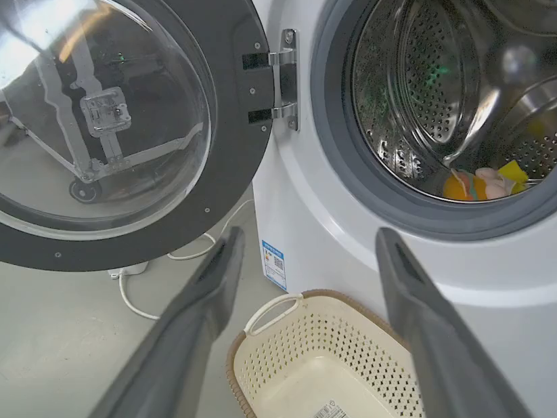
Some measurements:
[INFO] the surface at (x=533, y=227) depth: 32 centimetres
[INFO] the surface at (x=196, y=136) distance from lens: 40 centimetres
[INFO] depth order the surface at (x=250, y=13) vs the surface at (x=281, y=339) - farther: the surface at (x=281, y=339)
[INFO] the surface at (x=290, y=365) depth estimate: 60 centimetres
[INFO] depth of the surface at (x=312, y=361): 62 centimetres
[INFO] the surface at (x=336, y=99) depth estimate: 48 centimetres
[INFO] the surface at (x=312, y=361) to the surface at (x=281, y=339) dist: 9 centimetres
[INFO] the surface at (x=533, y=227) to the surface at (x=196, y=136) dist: 38 centimetres
